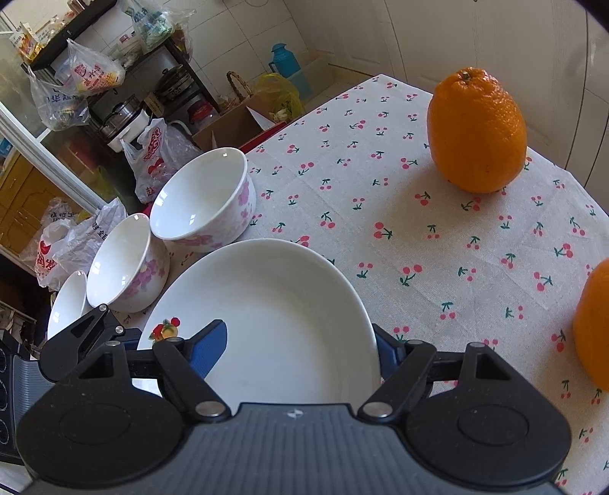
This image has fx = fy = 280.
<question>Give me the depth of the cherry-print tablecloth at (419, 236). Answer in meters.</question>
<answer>Depth: 0.192 meters.</answer>
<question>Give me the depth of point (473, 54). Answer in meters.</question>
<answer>Depth: 0.572 meters.</answer>
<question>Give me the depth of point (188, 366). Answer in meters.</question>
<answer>Depth: 0.074 meters.</answer>
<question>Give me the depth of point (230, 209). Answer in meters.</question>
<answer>Depth: 0.218 meters.</answer>
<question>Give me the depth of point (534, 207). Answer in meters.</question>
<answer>Depth: 0.159 meters.</answer>
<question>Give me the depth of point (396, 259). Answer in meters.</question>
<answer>Depth: 0.192 meters.</answer>
